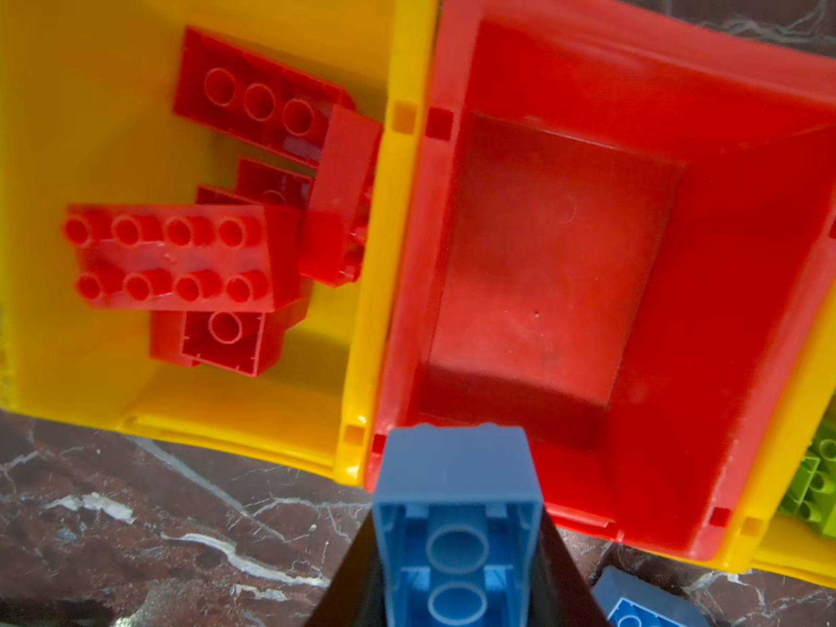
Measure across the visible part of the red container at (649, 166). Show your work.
Physical size ≈ 11.7 cm
Edges: (409, 224), (814, 316)
Size in the image = √((814 − 409)² + (316 − 224)²) = 415 px
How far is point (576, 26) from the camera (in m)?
0.087
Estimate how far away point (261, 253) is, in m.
0.111
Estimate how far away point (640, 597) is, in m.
0.200
